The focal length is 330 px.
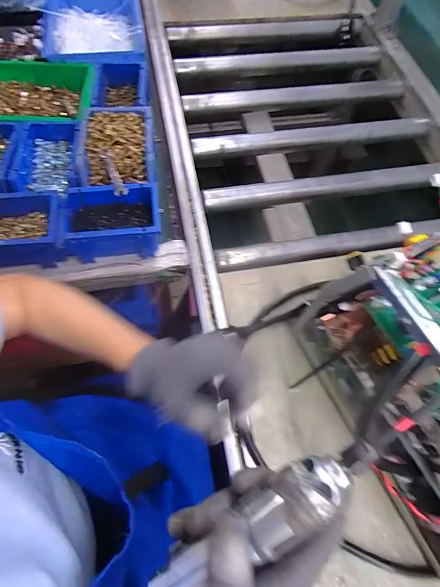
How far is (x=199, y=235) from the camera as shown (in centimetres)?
60.8

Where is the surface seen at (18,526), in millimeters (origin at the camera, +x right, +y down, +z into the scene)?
(-139, 161, 228)

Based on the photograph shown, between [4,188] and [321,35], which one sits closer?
[4,188]

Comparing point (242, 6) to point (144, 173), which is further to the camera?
point (242, 6)

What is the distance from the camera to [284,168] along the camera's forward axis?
1.068 m

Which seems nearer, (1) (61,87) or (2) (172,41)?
(1) (61,87)

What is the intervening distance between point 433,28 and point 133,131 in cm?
106.4

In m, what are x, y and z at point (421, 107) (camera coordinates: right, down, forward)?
(0.540, -0.499, 0.890)

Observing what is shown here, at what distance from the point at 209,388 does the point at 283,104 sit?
81.2 cm

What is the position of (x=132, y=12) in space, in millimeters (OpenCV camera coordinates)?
(-213, -683, 795)

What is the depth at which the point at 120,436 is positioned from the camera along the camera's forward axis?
1.637 feet

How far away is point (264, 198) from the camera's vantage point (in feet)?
2.262

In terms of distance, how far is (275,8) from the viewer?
3.249ft

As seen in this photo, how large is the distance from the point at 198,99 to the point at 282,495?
842mm

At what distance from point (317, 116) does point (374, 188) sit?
34.9 centimetres

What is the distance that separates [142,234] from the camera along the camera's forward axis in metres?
0.490

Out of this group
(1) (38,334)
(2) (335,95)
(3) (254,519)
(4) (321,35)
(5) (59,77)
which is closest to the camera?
(3) (254,519)

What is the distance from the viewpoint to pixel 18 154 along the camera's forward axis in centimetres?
58.0

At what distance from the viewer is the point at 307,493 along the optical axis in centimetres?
22.0

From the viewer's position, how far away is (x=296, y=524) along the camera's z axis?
216 millimetres

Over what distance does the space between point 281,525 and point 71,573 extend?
0.176m

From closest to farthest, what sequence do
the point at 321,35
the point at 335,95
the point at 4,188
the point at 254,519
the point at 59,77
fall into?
the point at 254,519, the point at 4,188, the point at 59,77, the point at 335,95, the point at 321,35

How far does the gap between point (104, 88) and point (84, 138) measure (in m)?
0.221
